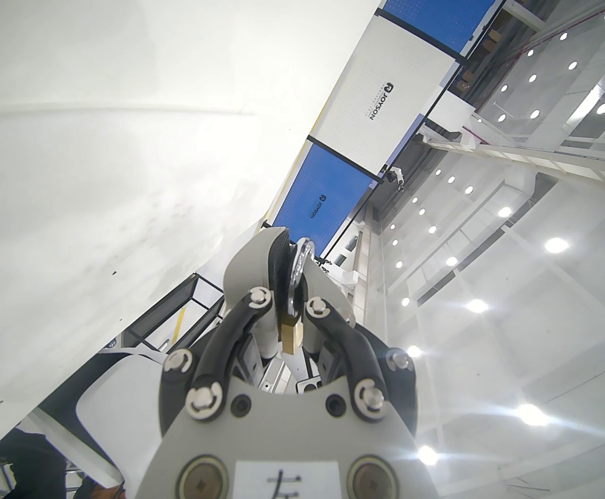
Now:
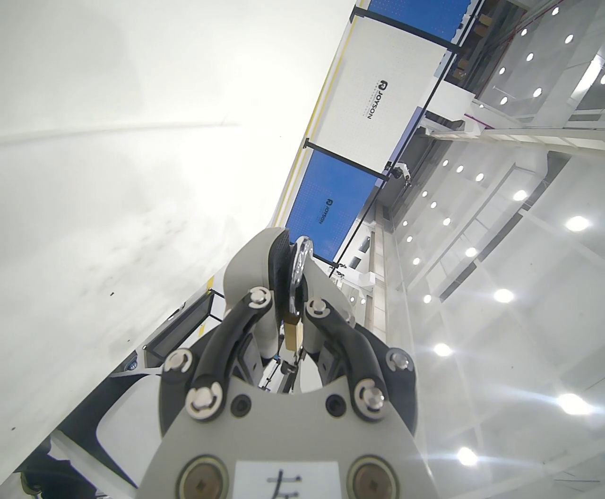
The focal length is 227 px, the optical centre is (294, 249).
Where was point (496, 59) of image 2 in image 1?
[500, 76]
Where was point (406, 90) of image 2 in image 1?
[410, 96]
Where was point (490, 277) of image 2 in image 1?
[467, 287]
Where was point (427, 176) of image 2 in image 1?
[419, 182]
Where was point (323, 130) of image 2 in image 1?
[324, 125]
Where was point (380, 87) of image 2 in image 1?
[385, 89]
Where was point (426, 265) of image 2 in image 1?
[407, 269]
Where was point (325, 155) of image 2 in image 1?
[324, 150]
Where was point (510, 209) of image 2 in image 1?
[493, 224]
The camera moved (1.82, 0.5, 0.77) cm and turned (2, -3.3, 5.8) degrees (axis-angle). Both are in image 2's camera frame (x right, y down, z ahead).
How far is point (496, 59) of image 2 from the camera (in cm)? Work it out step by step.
In image 1: (500, 76)
Lens distortion: too large to triangulate
Depth by eye ≈ 478.7 cm
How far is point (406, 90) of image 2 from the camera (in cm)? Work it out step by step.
In image 1: (410, 96)
Lens distortion: too large to triangulate
Depth by eye ≈ 227.2 cm
